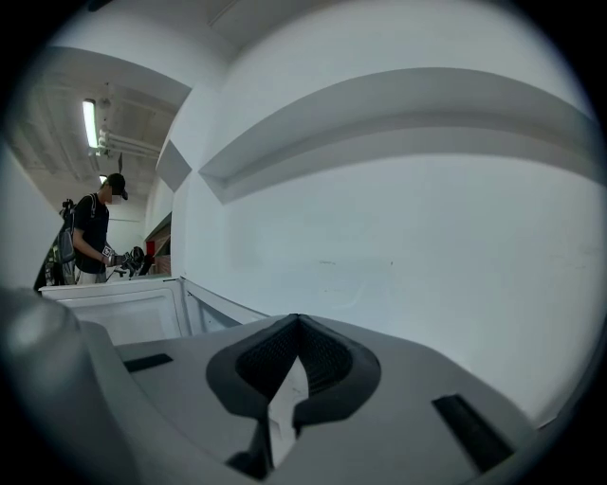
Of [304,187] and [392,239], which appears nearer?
[392,239]

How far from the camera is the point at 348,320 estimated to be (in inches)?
14.59

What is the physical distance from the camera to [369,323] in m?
0.342

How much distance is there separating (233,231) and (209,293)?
49.3 cm

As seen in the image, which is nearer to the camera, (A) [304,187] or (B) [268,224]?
(A) [304,187]

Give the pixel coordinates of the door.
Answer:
[122,314]

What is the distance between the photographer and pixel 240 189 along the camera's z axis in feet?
2.117

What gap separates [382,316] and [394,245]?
191 mm

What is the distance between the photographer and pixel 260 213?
566 mm

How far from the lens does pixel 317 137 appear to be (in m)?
0.440

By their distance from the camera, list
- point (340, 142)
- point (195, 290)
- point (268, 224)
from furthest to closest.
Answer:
1. point (268, 224)
2. point (340, 142)
3. point (195, 290)

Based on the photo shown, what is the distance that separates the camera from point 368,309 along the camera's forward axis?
34.7 centimetres

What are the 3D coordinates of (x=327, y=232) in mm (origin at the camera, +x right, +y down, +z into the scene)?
(77, -32, 420)

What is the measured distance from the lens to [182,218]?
59.7 centimetres

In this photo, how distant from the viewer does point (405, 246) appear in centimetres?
31.2

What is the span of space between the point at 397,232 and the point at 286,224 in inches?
13.59

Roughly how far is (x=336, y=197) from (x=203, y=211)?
0.640 metres

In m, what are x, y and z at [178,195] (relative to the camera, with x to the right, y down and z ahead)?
(-0.740, -0.288, 0.682)
